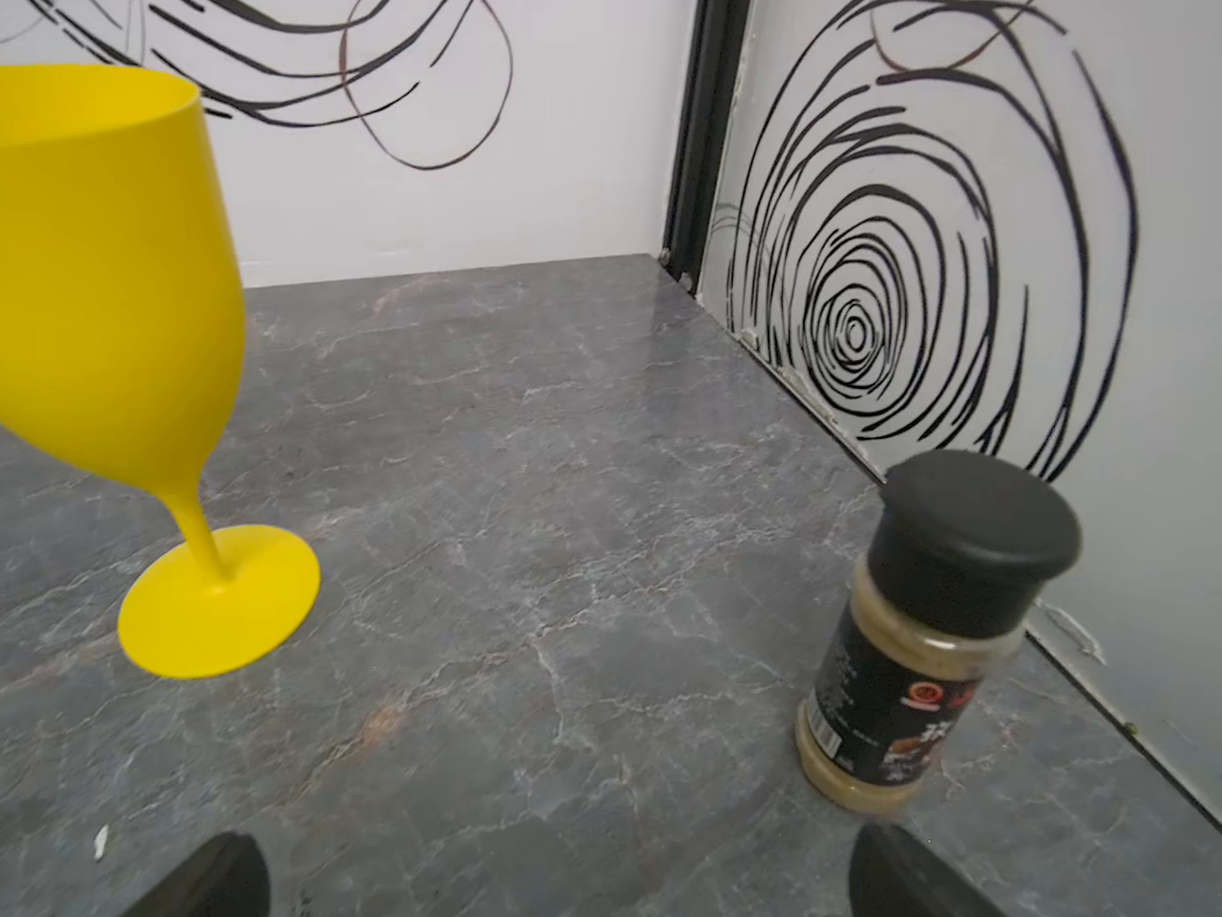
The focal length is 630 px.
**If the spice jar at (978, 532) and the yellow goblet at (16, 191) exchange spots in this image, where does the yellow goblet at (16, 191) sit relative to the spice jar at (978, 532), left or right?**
Right.

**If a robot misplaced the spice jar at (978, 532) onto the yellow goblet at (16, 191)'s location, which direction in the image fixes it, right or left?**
Right.

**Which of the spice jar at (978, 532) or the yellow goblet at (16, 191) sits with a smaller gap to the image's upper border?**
The yellow goblet.

